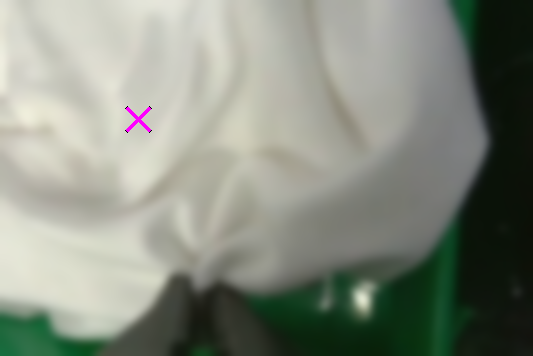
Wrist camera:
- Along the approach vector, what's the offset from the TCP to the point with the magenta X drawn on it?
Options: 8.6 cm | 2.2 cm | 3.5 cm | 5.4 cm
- 3.5 cm
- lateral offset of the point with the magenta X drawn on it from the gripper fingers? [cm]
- left: 1.8 cm
